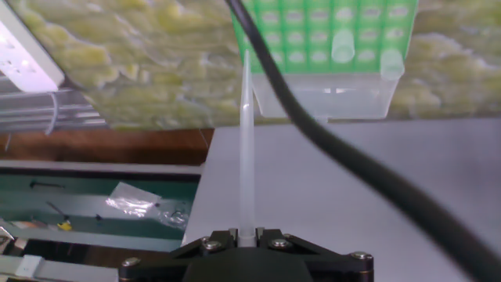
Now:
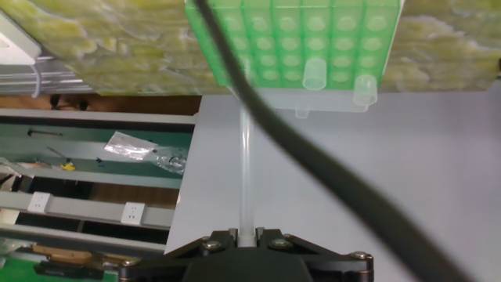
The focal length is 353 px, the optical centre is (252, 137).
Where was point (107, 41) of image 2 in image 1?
[130, 69]
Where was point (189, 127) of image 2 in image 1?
[195, 177]
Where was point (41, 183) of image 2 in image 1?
[34, 250]
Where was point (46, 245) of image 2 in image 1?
out of view
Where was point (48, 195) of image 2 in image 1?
[39, 258]
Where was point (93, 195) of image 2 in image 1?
[86, 261]
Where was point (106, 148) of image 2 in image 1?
[107, 202]
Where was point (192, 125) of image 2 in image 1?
[199, 175]
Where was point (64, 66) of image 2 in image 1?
[83, 97]
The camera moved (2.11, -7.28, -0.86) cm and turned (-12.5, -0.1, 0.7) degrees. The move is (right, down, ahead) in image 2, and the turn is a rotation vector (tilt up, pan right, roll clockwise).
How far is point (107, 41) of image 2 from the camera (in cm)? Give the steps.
Match in image 1: (130, 69)
Lens distortion: small
Without the rotation = (130, 69) rotated by (12.5, 0.1, -0.7) degrees = (121, -14)
Parallax in y = -14 - 41 = -55 px
Pixels from centre = -14 - 137 = -151 px
Depth = (focal length · move down - pixels from centre · move ahead) / parallax = (353 · (-7.28) - (-151) · (-0.86)) / (-55) = (-2569.84 - 129.86) / (-55) = -2699.7 / (-55) = 49.1 cm
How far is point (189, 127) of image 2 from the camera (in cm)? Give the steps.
Match in image 1: (195, 177)
Lens distortion: small
Without the rotation = (195, 177) rotated by (12.5, 0.1, -0.7) degrees = (196, 100)
Parallax in y = 100 - 127 = -27 px
Pixels from centre = 100 - 137 = -37 px
Depth = (focal length · move down - pixels from centre · move ahead) / parallax = (353 · (-7.28) - (-37) · (-0.86)) / (-27) = (-2569.84 - 31.82) / (-27) = -2601.66 / (-27) = 96.4 cm
